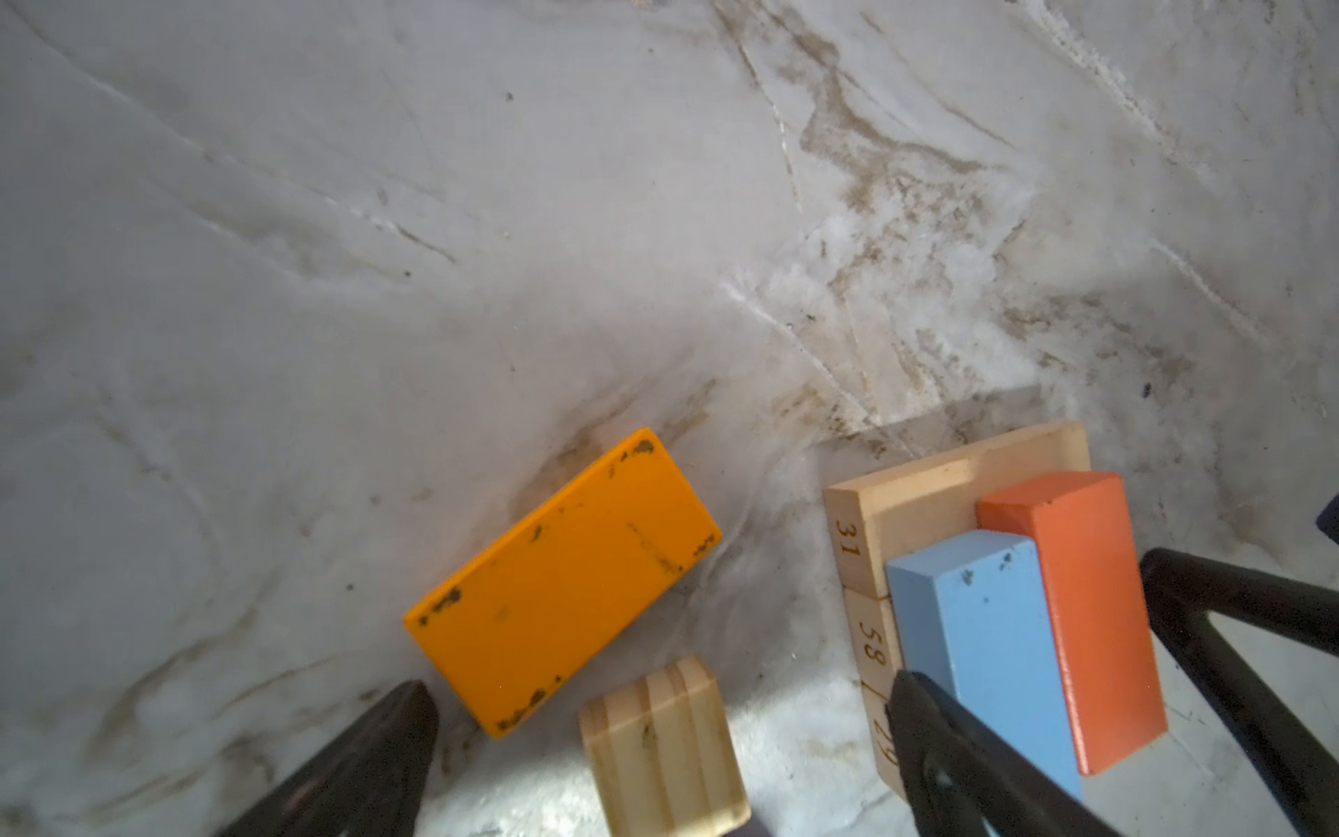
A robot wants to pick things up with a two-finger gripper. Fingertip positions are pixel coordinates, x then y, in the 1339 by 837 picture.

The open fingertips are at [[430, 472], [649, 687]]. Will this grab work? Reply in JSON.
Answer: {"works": false, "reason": "blocked"}

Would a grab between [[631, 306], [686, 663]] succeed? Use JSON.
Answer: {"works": false, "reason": "blocked"}

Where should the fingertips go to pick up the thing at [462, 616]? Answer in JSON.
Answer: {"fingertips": [[404, 726], [727, 453]]}

